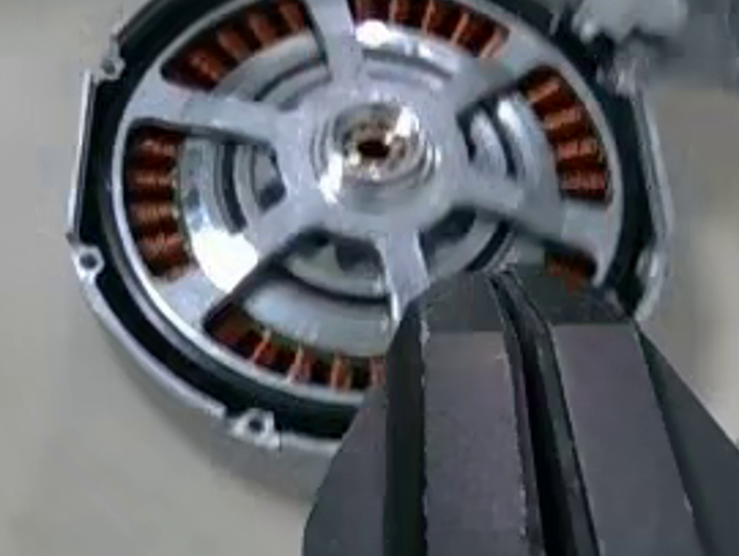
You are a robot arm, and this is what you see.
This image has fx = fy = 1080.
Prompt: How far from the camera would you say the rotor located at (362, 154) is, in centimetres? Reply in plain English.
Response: Looking through the camera, the rotor located at (362, 154) is about 17.0 centimetres away.

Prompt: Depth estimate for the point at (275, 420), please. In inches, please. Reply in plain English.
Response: The point at (275, 420) is at a depth of 6.3 inches.

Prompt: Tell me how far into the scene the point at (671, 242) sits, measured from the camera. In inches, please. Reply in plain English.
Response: Seen from the camera, the point at (671, 242) lies at a depth of 6.6 inches.

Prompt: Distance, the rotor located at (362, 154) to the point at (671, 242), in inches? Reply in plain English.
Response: The distance separating the rotor located at (362, 154) and the point at (671, 242) is roughly 2.0 inches.

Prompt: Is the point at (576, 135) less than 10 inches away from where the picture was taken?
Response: Yep

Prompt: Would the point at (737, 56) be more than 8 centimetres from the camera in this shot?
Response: Yep

